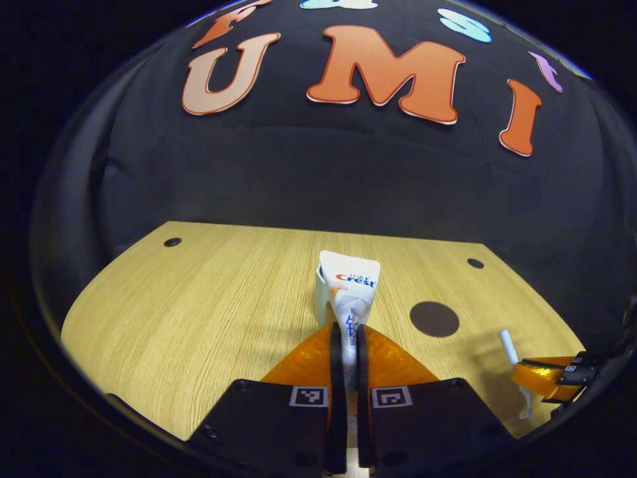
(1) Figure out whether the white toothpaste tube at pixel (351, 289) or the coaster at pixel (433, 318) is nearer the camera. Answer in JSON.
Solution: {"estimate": "white toothpaste tube"}
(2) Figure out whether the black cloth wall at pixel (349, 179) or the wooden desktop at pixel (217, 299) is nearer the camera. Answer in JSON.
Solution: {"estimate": "wooden desktop"}
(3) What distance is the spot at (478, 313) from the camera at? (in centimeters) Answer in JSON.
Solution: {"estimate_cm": 30.4}
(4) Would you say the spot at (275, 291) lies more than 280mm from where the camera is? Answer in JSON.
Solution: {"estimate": true}
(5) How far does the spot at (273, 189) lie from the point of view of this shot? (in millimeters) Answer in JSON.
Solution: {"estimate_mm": 541}
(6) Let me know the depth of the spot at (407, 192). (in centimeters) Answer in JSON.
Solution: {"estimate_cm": 50.4}
